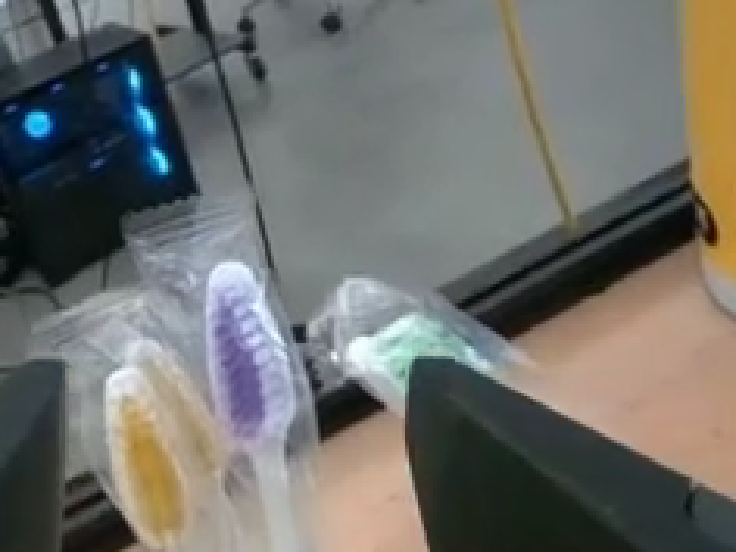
i need the depth for the spot at column 232, row 98
I need it in m. Digits only.
Answer:
3.15
Depth comparison between the spot at column 79, row 63 and the spot at column 307, row 145: which is farther?
Answer:
spot at column 307, row 145
Give me the difference in range between the spot at column 213, row 101 and the spot at column 619, row 279, the first being farther. I need it in m. Digits only.
Answer:
2.66
Estimate the extra distance from the camera to the spot at column 460, row 1 compared with the spot at column 344, row 210. I need it in m. Digits only.
Answer:
1.07
